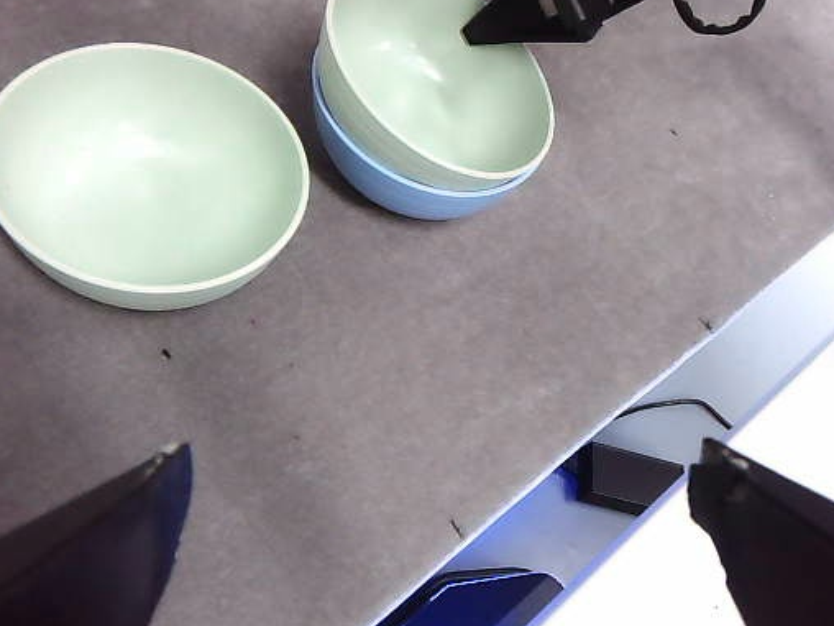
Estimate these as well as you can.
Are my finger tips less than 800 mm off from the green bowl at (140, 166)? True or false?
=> true
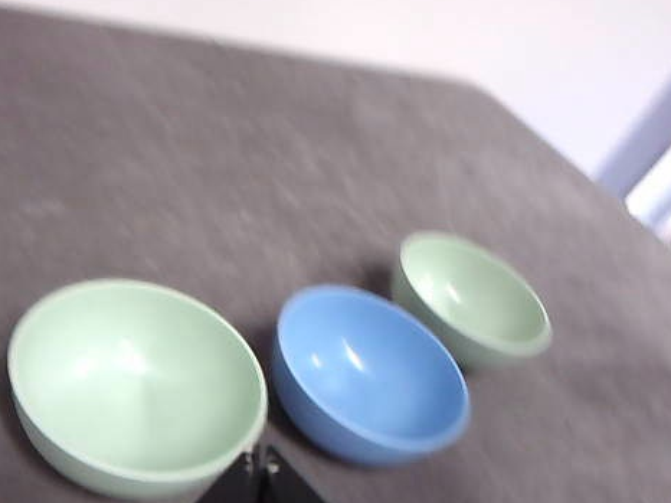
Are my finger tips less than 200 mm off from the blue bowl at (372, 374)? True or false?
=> false
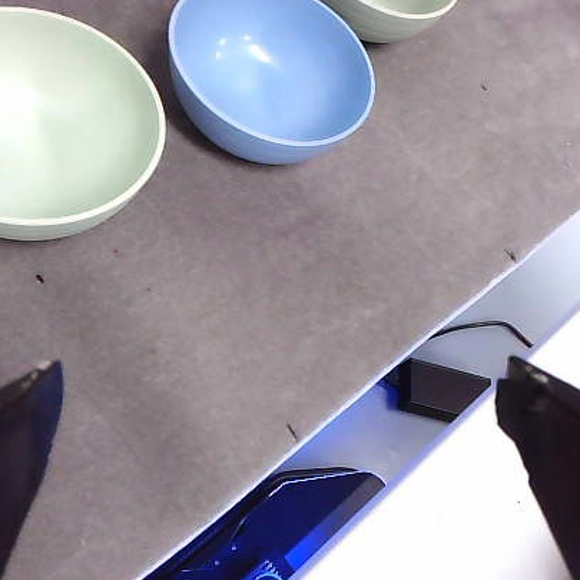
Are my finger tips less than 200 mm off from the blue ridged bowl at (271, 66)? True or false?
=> false
